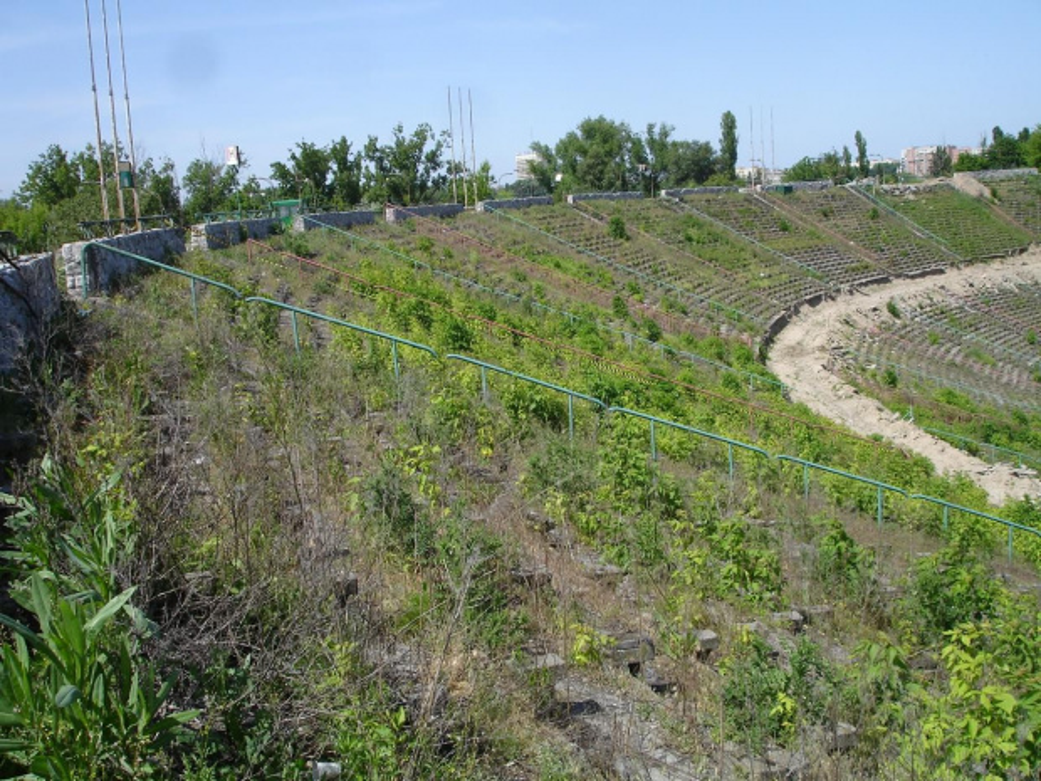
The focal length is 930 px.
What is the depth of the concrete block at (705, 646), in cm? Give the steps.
Endpoints: (705, 629), (705, 660)
True size: about 23.0 cm
Apparent size = 660 - 629 = 31 px
Depth = focal length * true size / apparent size = 930 * 23.0 / 31 = 690.0 cm
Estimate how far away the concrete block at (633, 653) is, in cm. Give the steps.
Endpoints: (606, 651), (654, 651)
True size: about 33.2 cm
Apparent size = 654 - 606 = 48 px
Depth = focal length * true size / apparent size = 930 * 33.2 / 48 = 643.3 cm
